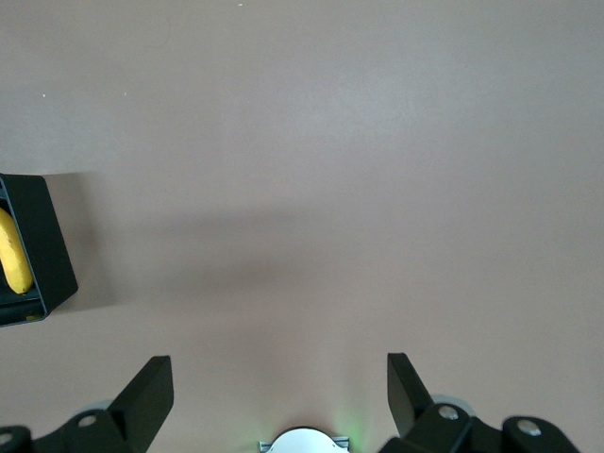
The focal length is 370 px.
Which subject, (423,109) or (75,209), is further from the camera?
(75,209)

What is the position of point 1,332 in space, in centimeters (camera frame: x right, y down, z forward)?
(-59.4, 20.5, 71.0)

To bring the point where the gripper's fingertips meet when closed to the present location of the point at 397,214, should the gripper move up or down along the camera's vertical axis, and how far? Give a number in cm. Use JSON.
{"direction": "up", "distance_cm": 8.3}

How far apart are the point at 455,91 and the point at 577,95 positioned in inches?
8.03

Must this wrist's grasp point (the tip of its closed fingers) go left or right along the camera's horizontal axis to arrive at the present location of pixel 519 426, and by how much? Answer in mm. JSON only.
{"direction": "right", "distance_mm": 68}

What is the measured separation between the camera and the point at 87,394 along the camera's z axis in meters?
0.736

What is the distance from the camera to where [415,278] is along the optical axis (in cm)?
67.4

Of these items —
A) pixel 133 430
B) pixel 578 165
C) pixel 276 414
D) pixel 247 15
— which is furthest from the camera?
pixel 276 414

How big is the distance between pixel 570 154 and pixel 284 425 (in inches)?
29.10

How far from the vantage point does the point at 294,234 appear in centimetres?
66.1

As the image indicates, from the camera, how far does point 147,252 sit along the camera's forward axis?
0.672 meters

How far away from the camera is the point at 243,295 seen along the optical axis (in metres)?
0.686

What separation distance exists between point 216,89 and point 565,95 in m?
0.585

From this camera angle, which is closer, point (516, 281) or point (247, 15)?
point (247, 15)

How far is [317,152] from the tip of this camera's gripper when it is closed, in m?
0.505

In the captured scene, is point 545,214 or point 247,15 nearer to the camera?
point 247,15

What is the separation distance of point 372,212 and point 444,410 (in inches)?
21.96

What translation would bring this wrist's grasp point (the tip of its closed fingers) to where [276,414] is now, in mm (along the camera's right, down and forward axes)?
(-47, 320, 574)

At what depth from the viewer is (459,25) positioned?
0.586 metres

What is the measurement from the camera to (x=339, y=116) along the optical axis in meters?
0.618

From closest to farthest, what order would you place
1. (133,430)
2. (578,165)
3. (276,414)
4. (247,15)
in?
1. (133,430)
2. (247,15)
3. (578,165)
4. (276,414)

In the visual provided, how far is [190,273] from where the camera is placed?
67.9 centimetres

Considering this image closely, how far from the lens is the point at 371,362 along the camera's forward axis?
0.710m

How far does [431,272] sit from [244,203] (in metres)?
0.363

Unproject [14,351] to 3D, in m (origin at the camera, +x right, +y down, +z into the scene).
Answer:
(-0.575, 0.245, 0.719)

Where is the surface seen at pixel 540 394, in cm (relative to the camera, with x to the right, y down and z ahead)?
(46.9, 33.0, 71.8)

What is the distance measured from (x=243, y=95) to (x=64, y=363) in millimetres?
632
